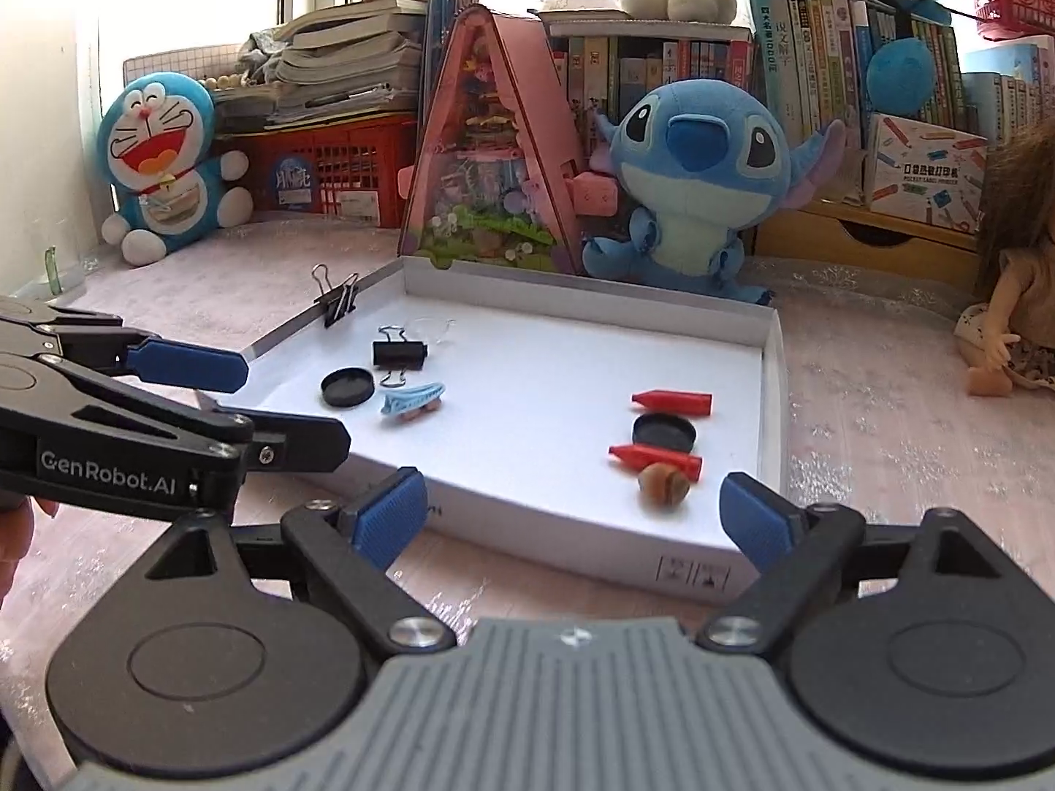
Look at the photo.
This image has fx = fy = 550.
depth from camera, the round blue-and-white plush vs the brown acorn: farther
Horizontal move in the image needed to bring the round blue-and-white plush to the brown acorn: right.
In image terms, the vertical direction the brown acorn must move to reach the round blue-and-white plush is up.
